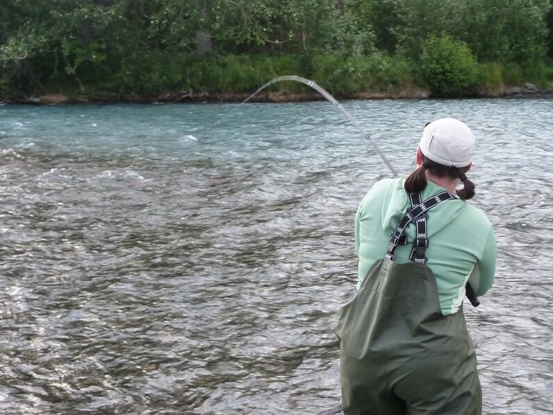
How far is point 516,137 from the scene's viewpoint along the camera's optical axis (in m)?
22.4

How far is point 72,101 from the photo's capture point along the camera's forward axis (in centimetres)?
3459

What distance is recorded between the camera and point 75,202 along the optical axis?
1351 centimetres

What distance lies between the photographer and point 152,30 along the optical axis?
3516 centimetres

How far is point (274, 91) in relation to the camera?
35.3m

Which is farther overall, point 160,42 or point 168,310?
point 160,42

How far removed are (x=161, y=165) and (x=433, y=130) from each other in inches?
548

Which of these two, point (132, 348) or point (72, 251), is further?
point (72, 251)

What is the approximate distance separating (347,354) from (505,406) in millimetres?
2649

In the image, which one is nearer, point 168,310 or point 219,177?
point 168,310

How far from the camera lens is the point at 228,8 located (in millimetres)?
32633

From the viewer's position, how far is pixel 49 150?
2001 cm

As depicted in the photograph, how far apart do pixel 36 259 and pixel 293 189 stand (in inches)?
219

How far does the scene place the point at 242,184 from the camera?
15.2 meters

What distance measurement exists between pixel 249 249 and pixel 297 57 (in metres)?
27.9

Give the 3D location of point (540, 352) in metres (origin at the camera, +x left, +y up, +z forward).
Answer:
(-2.20, -1.21, 7.20)

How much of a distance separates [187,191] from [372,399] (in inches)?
421

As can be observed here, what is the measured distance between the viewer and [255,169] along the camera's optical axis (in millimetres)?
16893

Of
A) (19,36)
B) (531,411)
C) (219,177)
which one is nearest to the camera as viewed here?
(531,411)

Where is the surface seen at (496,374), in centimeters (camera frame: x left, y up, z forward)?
(-171, -130, 674)

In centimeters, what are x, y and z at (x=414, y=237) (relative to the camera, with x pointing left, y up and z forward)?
(-60, -13, 380)

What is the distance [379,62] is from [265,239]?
28.2 m

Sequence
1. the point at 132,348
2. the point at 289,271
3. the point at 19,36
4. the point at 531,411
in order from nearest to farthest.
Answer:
the point at 531,411
the point at 132,348
the point at 289,271
the point at 19,36
